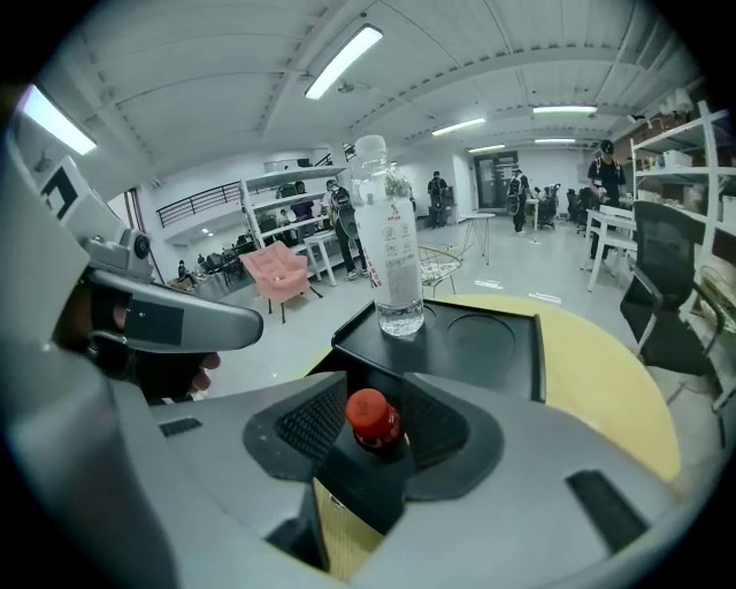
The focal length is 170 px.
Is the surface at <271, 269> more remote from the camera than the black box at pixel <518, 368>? Yes.
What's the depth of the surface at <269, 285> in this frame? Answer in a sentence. The depth of the surface at <269, 285> is 186 centimeters.
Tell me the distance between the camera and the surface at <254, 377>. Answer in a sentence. The distance between the camera and the surface at <254, 377> comes out to 134 centimeters.
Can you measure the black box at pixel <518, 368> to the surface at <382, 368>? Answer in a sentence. From the black box at pixel <518, 368> to the surface at <382, 368> it is 14 centimeters.
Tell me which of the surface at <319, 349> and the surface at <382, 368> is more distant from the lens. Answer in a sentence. Comparing the surface at <319, 349> with the surface at <382, 368>, the object at greater depth is the surface at <319, 349>.
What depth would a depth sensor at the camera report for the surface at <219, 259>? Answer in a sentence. Relative to the camera, the surface at <219, 259> sits at a depth of 320 centimeters.
